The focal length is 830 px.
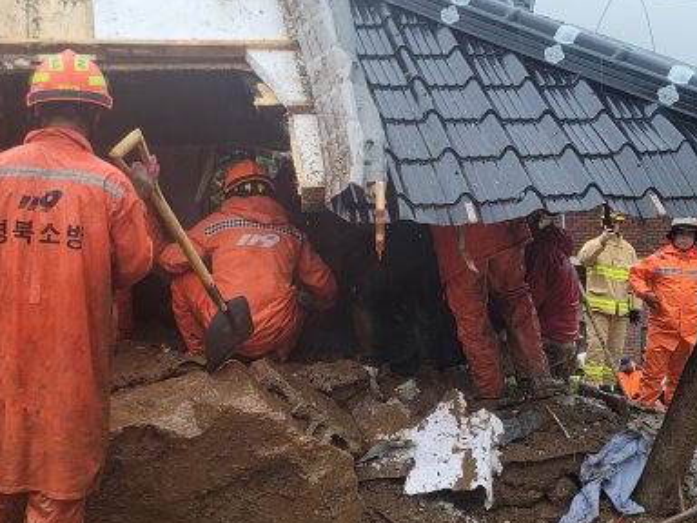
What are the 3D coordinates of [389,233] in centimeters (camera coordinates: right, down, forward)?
(29, -20, 604)

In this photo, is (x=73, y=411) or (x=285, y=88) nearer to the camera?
(x=73, y=411)

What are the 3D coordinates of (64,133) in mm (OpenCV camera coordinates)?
(-1234, -555, 3590)

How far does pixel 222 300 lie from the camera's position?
4.22 m

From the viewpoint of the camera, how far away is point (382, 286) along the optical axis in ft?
19.4

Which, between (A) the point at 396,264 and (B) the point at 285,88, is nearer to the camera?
(B) the point at 285,88

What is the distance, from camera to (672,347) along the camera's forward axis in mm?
8419

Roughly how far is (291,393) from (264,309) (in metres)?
0.54

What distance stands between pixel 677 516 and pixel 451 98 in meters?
2.71

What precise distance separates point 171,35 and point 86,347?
1.94 m

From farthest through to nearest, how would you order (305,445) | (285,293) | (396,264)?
(396,264) → (285,293) → (305,445)

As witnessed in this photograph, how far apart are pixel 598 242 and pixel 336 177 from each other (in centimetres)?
665

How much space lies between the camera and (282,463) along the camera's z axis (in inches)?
155

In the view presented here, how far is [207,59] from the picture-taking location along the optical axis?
4471 millimetres

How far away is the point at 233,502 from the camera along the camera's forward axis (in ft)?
12.9

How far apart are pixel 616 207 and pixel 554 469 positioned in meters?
1.79

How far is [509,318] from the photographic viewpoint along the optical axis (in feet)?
18.5

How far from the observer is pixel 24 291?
10.8ft

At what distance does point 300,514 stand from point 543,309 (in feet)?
11.1

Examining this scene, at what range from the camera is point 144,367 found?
4315 millimetres

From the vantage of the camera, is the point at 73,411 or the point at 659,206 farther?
the point at 659,206

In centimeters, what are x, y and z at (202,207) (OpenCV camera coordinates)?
(-116, -42, 656)

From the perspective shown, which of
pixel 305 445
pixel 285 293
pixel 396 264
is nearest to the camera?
pixel 305 445
